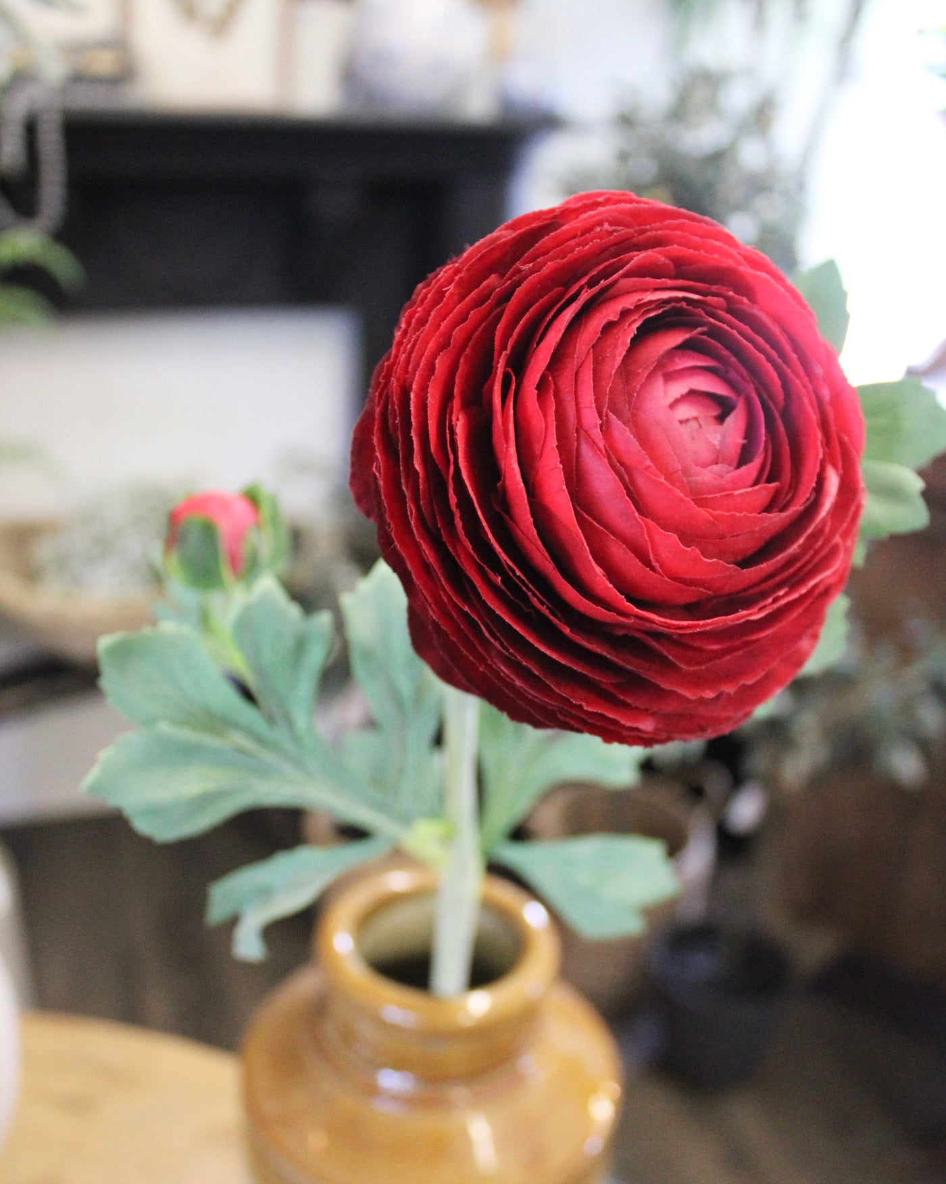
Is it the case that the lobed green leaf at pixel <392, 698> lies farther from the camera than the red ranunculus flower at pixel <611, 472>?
yes

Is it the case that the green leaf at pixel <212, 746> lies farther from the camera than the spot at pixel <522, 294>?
yes

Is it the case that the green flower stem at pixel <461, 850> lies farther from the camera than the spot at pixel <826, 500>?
yes

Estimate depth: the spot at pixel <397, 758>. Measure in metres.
0.358 metres

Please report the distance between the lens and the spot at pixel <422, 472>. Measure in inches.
10.0 inches

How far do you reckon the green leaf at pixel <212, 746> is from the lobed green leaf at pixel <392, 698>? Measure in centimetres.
4.5 centimetres

